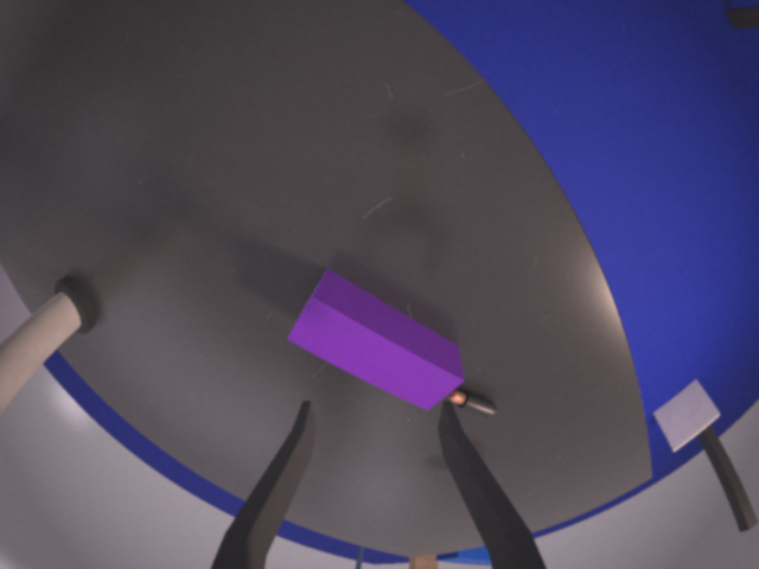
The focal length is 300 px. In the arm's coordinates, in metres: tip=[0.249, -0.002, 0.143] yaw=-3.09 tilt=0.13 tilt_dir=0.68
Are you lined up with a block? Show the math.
Block: pixel (377, 343)
Spot straight below the gripper: (385, 349)
Gap right in the picture ≈ -0.006 m
Gap up in the picture ≈ 0.004 m
Picture right, in the arm's axes = (cos(yaw), sin(yaw)) = (cos(-3.09), sin(-3.09)) = (-0.999, -0.052)
Picture up, in the arm's axes = (-sin(yaw), cos(yaw)) = (0.052, -0.999)
Move = gap right × picture right + gap up × picture up = -0.006 × (-0.999, -0.052) + 0.004 × (0.052, -0.999) = (0.006, -0.004) m
New position = tip + move = (0.249, -0.002) + (0.006, -0.004) = (0.255, -0.006) m
Length of the move = √(0.006² + (-0.004)²) = 0.007 m
Lined up (within 0.02 m)? 0.007 < 0.02, so yes
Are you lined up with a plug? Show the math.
Plug: pixel (473, 403)
Spot straight below the gripper: (385, 349)
Gap right in the picture ≈ 0.080 m
Gap up in the picture ≈ -0.084 m
Picture right, in the arm's axes = (cos(yaw), sin(yaw)) = (cos(-3.09), sin(-3.09)) = (-0.999, -0.052)
Picture up, in the arm's axes = (-sin(yaw), cos(yaw)) = (0.052, -0.999)
Move = gap right × picture right + gap up × picture up = 0.080 × (-0.999, -0.052) + (-0.084) × (0.052, -0.999) = (-0.084, 0.080) m
New position = tip + move = (0.249, -0.002) + (-0.084, 0.080) = (0.165, 0.078) m
Length of the move = √((-0.084)² + 0.080²) = 0.116 m
Lined up (within 0.02 m)? 0.116 ≥ 0.02, so no
